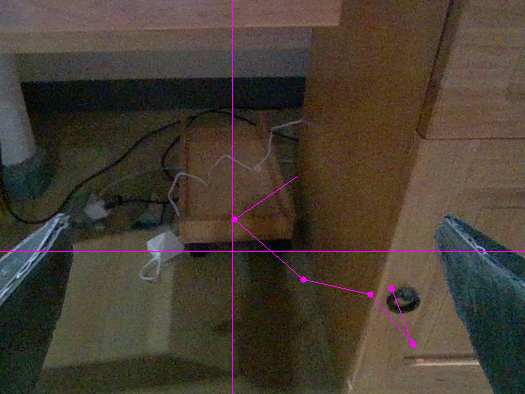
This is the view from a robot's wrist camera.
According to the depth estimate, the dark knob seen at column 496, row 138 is 17.1 in from the camera.
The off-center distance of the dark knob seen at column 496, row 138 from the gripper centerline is 10.5 in right.
